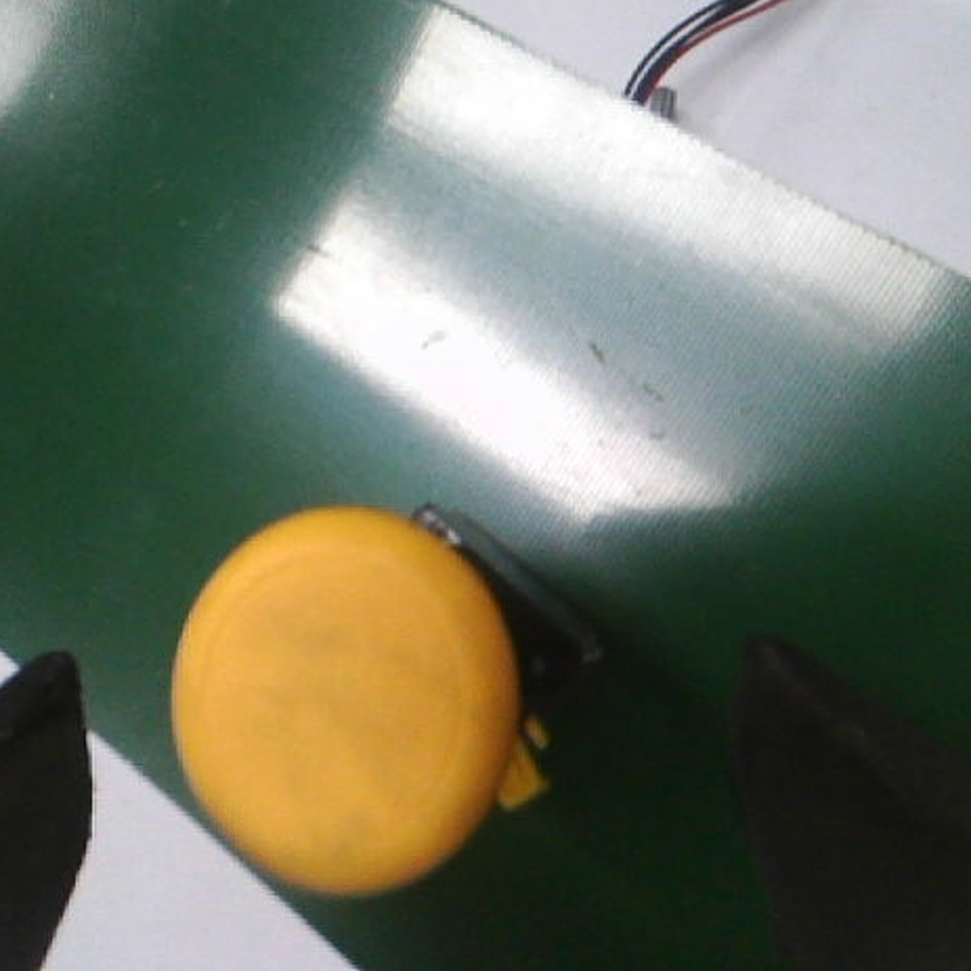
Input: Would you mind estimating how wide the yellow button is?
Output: It's about 4.0 centimetres across.
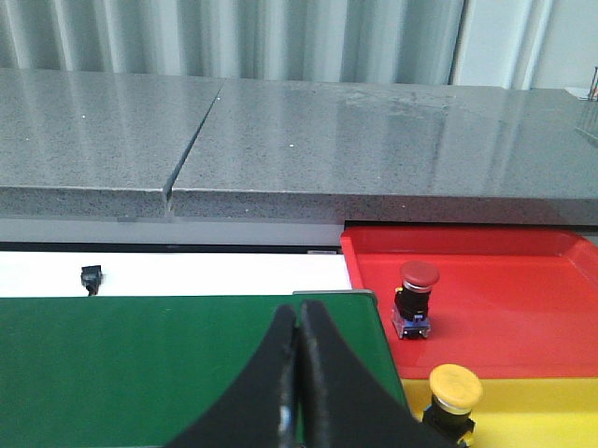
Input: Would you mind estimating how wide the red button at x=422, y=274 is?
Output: It's about 3.7 centimetres across.
